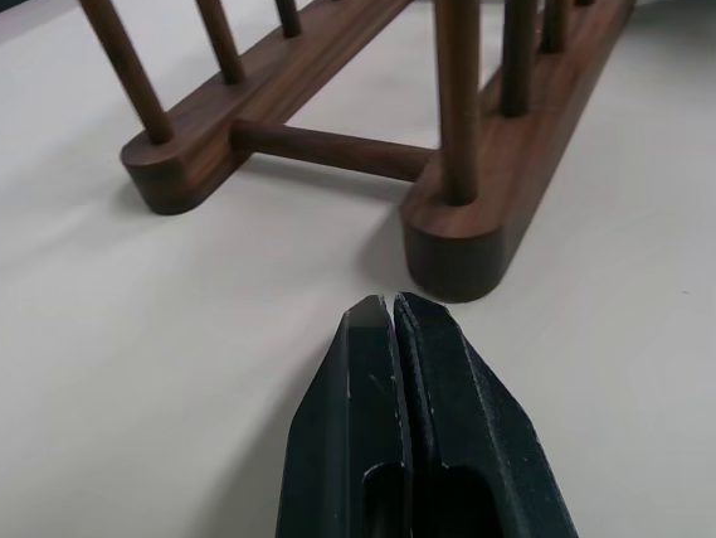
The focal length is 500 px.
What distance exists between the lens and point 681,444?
0.279 ft

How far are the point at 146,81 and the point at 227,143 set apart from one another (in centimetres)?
2.9

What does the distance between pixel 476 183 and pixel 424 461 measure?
0.201 feet

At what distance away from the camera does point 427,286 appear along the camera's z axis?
0.112 m

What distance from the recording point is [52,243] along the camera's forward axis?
14.8 centimetres

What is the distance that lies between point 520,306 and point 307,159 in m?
0.074

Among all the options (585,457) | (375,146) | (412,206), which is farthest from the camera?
(375,146)

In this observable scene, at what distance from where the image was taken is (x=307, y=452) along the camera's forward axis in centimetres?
6.1

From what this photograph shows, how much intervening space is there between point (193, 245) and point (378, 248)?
53mm

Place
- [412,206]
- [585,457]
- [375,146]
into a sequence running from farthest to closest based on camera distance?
[375,146], [412,206], [585,457]

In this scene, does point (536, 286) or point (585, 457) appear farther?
point (536, 286)

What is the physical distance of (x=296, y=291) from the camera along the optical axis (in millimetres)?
119

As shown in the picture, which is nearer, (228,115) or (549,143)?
(549,143)

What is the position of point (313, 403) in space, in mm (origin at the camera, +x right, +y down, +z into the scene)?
(-6, 19, 68)

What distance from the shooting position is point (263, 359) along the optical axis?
10.7cm

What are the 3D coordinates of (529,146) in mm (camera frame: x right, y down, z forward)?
(39, -28, 113)

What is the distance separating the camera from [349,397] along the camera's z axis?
6.6 centimetres

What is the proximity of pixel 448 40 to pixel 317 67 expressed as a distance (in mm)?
118

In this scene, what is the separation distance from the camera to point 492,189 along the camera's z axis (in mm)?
106

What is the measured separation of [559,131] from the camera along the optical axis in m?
0.124

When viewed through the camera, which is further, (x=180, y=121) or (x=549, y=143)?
(x=180, y=121)

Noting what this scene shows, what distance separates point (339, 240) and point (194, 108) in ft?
0.234

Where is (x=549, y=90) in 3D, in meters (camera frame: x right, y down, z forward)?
(0.049, -0.046, 0.128)
